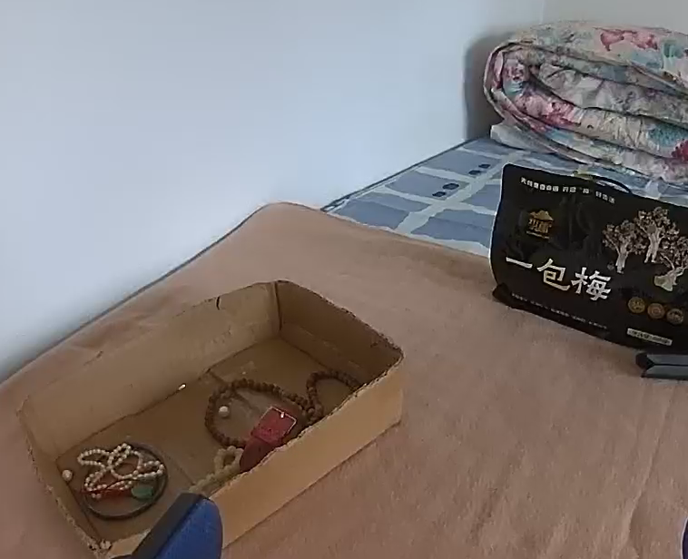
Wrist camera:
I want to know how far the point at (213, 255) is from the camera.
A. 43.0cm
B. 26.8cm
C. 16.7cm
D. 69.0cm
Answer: D
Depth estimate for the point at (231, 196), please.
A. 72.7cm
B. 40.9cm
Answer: A
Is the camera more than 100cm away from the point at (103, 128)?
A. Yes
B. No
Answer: B
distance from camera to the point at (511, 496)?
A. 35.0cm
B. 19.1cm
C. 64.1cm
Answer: A
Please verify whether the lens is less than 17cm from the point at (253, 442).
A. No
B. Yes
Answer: A
